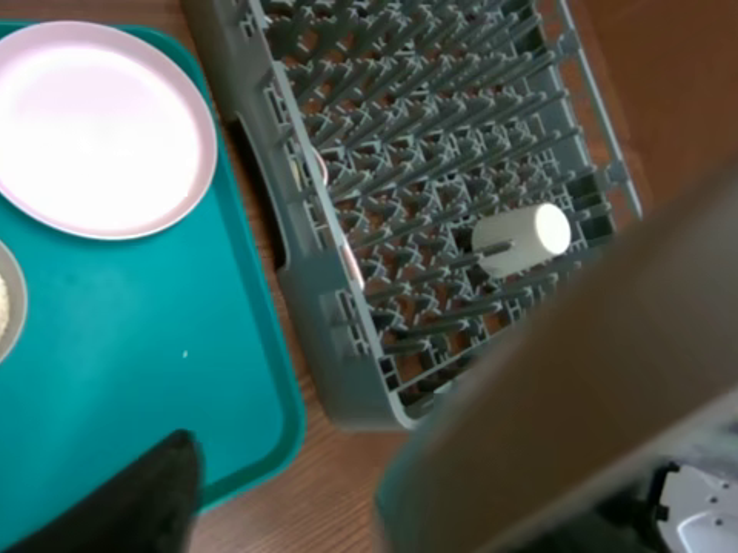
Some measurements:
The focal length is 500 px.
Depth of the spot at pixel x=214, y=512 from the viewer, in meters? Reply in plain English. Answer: Looks like 0.401 m.
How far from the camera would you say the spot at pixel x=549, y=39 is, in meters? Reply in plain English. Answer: 0.713 m, roughly.
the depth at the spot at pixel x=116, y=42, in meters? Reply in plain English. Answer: Roughly 0.411 m from the viewpoint.
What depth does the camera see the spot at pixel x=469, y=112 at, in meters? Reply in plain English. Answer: It's roughly 0.663 m from the lens.
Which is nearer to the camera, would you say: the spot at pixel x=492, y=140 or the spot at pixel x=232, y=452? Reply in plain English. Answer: The spot at pixel x=232, y=452 is closer.
